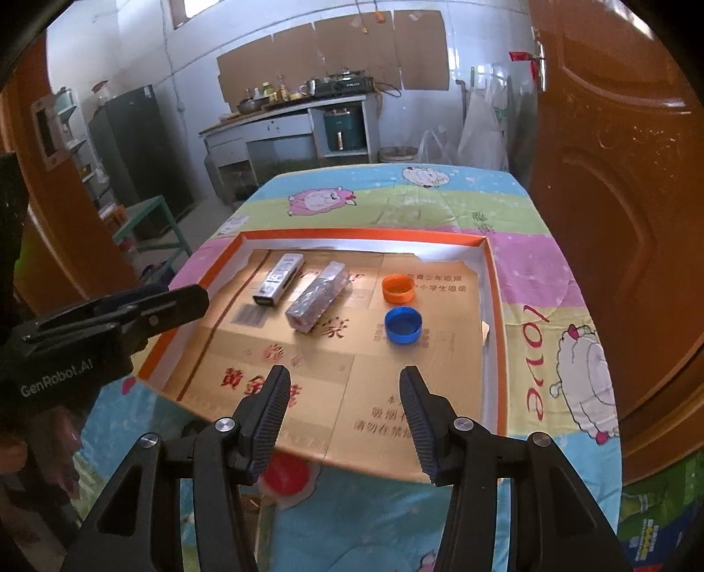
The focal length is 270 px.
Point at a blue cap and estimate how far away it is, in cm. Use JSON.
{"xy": [403, 325], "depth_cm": 21.5}
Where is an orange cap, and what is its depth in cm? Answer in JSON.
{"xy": [398, 288], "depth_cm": 25.2}
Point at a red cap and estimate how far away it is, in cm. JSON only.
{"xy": [286, 477], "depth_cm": 14.8}
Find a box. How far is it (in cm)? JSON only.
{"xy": [279, 273], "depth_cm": 28.5}
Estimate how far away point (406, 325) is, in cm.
21.4
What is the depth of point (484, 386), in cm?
17.8
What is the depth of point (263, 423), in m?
0.081
